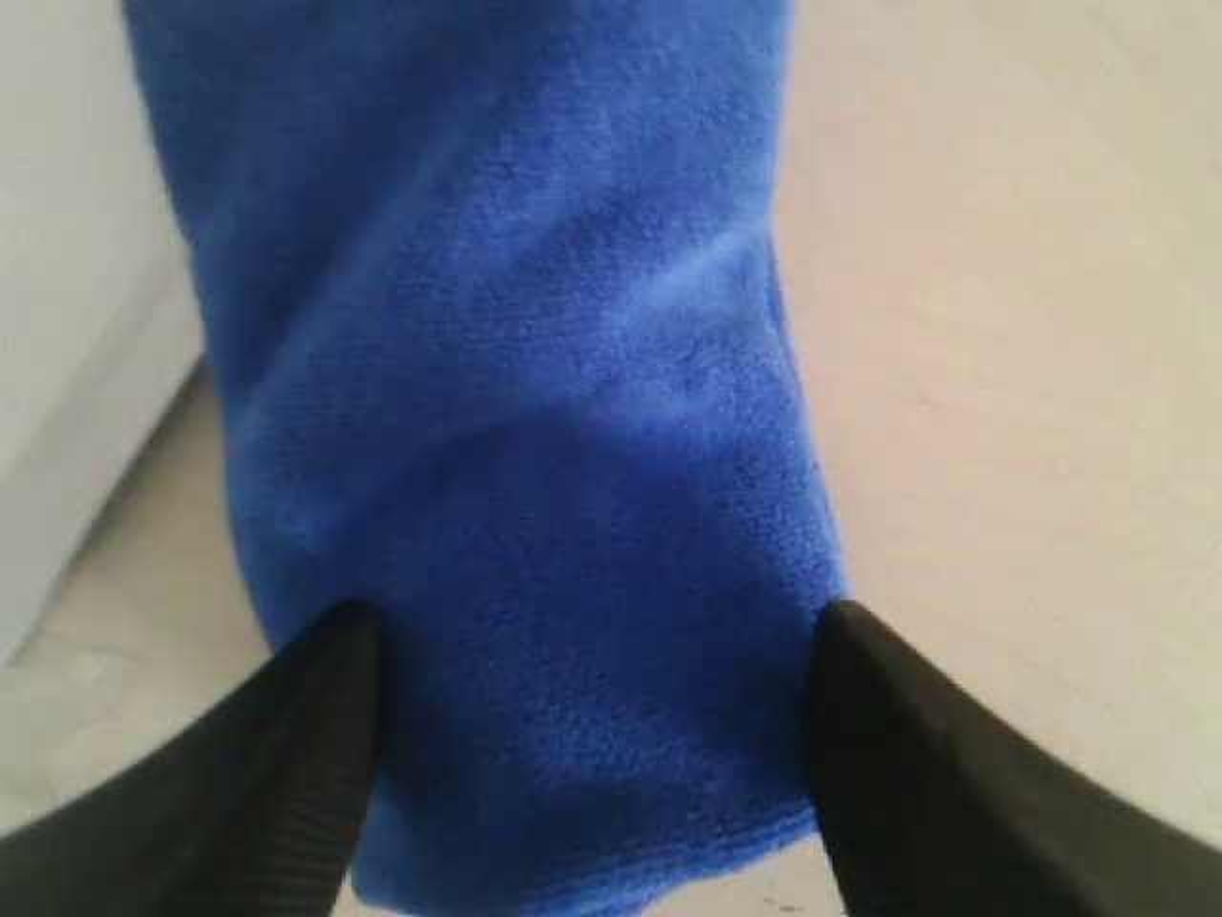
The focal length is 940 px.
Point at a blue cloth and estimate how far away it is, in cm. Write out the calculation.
Pixel: (478, 230)
Opposite edges: (231, 471), (804, 416)
Apparent span = √((804 - 231)² + (471 - 416)²) = 576 px
Physical span ≈ 7.5 cm
Depth = focal length × physical span / apparent span = 940 × 7.5 / 576 = 12.2 cm
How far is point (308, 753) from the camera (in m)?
0.086
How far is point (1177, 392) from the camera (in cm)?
16.6
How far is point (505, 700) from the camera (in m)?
0.111
